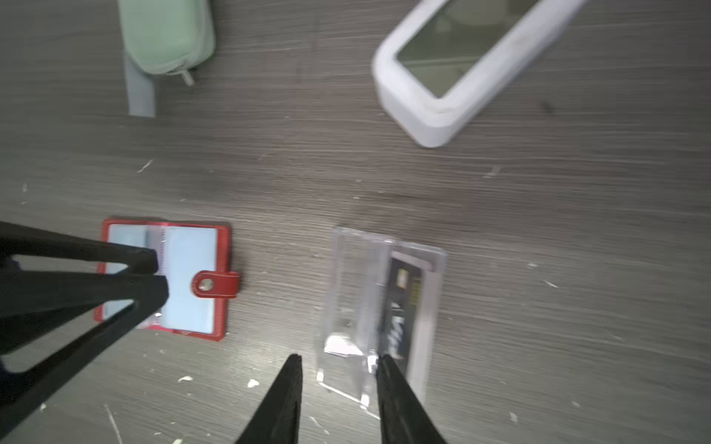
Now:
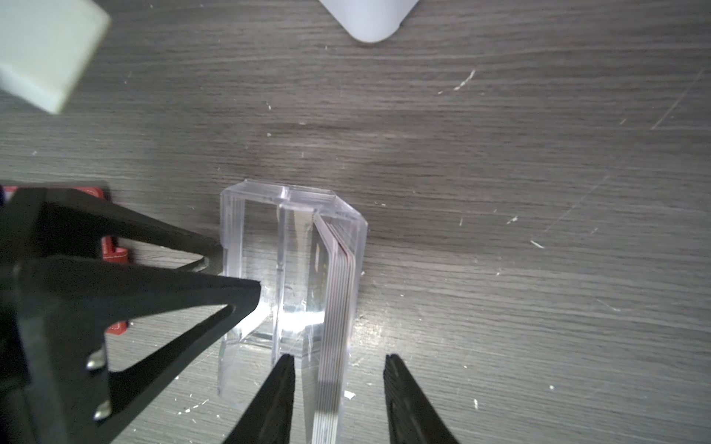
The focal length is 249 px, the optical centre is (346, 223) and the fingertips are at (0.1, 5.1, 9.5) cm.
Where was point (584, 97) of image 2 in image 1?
[573, 187]
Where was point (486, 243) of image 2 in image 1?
[513, 281]
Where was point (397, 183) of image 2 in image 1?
[447, 235]
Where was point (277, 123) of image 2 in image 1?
[363, 190]
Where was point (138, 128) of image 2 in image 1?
[262, 188]
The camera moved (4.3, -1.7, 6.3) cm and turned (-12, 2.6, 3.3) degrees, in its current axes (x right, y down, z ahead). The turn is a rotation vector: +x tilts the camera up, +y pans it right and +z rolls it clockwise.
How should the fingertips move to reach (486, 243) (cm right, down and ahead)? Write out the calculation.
Match in image 1: (513, 281)
Lens distortion: small, but non-square pixels can throw off triangulation
Estimated depth ≈ 13.6 cm
Right of the camera = (x - centre x) * depth / focal length = (486 - 346) * 13.6 / 249 = 7.6 cm
Down from the camera = (y - centre y) * depth / focal length = (243 - 223) * 13.6 / 249 = 1.1 cm
From the fingertips = (right, down, depth) - fingertips = (7.6, 1.1, 13.6) - (0.1, 5.1, 9.5) = (7.5, -4.0, 4.1) cm
Between the fingers? no
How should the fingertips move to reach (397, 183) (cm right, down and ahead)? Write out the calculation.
Match in image 1: (447, 235)
Lens distortion: small
Without the rotation = (447, 235) rotated by (12, -2.6, -3.3) degrees = (434, 177)
Shift in x = 434 - 397 = 37 px
Pixels from centre = 434 - 346 = 88 px
Depth = (focal length * move right - pixels from centre * move ahead) / shift = (249 * 4.3 - 88 * 6.3) / 37 = (1070.7 - 554.4) / 37 = 516.3 / 37 = 14.0 cm
Right of the camera = (x - centre x) * depth / focal length = (397 - 346) * 14.0 / 249 = 2.9 cm
Down from the camera = (y - centre y) * depth / focal length = (183 - 223) * 14.0 / 249 = -2.2 cm
From the fingertips = (right, down, depth) - fingertips = (2.9, -2.2, 14.0) - (0.1, 5.1, 9.5) = (2.8, -7.3, 4.5) cm
Between the fingers? no
